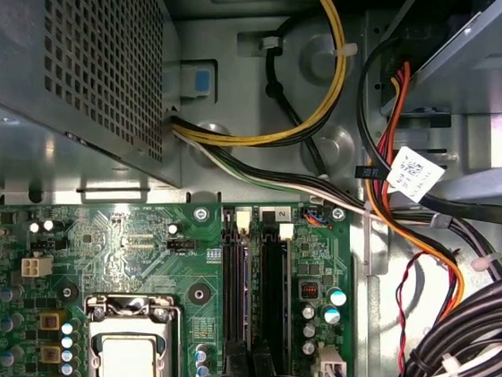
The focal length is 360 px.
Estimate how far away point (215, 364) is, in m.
0.190
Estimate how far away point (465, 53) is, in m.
0.121
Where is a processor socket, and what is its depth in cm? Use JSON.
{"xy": [133, 329], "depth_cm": 18.9}
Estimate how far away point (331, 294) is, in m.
0.179
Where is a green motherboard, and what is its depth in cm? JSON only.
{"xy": [38, 278], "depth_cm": 20.0}
